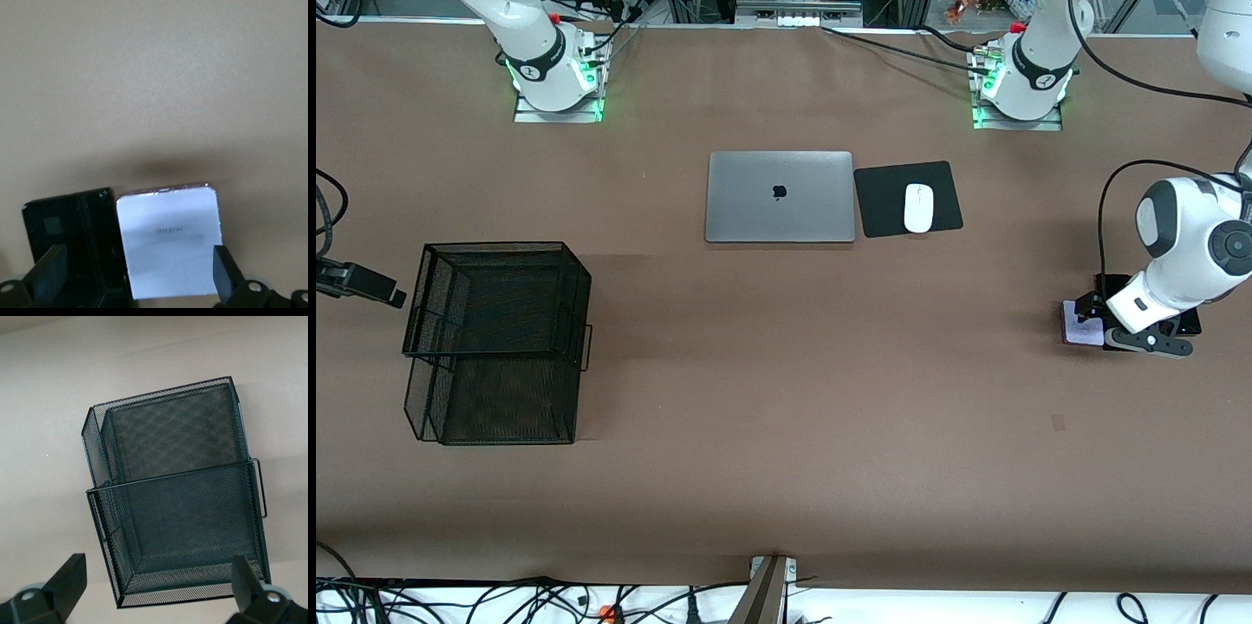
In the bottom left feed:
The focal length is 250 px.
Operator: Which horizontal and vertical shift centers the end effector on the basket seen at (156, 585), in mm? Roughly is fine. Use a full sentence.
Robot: The horizontal and vertical correction to target the basket seen at (156, 585) is 23 millimeters to the left and 167 millimeters down.
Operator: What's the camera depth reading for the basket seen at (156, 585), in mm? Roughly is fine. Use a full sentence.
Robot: In camera coordinates, the basket seen at (156, 585) has a depth of 425 millimeters.
